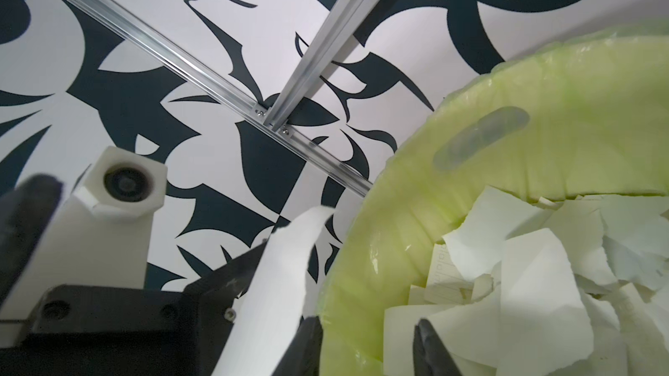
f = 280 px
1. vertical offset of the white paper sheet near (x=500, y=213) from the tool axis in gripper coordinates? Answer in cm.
down 5.9
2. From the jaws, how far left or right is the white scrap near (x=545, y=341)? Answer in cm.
right 11.1
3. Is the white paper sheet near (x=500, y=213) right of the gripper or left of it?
right
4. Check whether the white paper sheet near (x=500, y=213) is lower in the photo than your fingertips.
no
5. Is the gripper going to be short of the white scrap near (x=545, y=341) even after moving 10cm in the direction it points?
no
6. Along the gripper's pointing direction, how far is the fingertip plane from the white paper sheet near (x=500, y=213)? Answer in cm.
15.0
